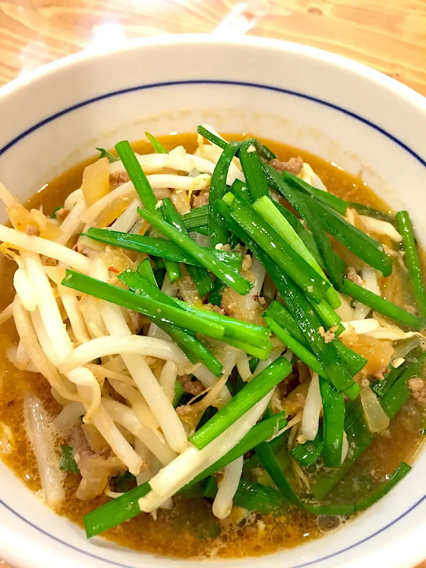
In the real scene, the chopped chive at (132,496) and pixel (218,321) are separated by 0.051 metres, point to point.
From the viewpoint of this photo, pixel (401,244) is 0.230 metres away.
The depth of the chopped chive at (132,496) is 0.174 metres.
